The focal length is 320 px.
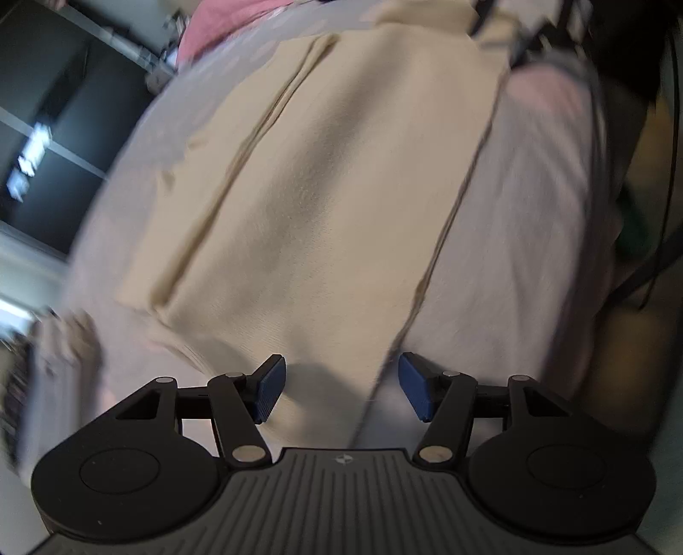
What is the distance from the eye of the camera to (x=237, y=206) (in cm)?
27.3

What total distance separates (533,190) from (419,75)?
0.15 m

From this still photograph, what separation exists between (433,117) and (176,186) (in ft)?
1.28

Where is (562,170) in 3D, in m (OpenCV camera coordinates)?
(0.128, -0.067, 0.144)

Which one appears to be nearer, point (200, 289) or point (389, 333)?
point (389, 333)

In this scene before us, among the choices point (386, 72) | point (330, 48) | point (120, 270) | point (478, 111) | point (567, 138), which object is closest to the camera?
point (567, 138)

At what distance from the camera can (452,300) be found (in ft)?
0.50

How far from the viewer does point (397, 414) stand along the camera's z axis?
0.477 ft

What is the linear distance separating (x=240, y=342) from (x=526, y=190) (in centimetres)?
20.8

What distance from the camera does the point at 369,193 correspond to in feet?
0.66

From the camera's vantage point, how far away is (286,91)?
1.053 feet

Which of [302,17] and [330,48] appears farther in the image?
[302,17]

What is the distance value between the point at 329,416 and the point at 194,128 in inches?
22.79

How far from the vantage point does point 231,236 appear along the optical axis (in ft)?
0.81

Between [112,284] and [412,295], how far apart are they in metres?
0.55

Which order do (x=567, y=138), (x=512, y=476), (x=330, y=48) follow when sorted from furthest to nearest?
(x=330, y=48) > (x=567, y=138) > (x=512, y=476)

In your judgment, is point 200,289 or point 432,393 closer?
point 432,393

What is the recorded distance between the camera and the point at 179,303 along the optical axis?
10.13 inches

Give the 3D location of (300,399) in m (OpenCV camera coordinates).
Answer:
(-0.025, 0.067, 0.175)

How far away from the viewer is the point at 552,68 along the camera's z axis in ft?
0.54

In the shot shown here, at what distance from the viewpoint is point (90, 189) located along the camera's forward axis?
5.794 ft

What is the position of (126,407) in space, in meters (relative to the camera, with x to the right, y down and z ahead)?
(-0.062, 0.035, 0.069)

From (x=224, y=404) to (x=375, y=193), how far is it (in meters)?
0.16
